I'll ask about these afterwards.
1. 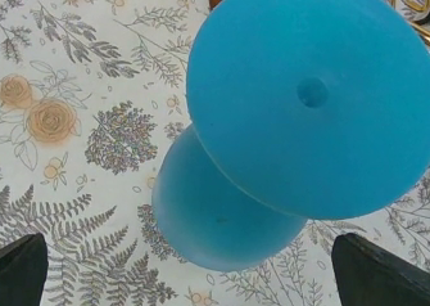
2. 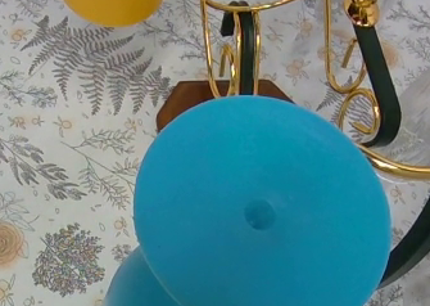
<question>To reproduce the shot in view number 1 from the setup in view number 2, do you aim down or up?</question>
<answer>Down.</answer>
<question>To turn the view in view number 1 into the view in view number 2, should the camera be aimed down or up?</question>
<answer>Up.</answer>
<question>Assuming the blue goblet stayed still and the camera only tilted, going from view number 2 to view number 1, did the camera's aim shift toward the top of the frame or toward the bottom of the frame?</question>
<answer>Toward the bottom of the frame.</answer>
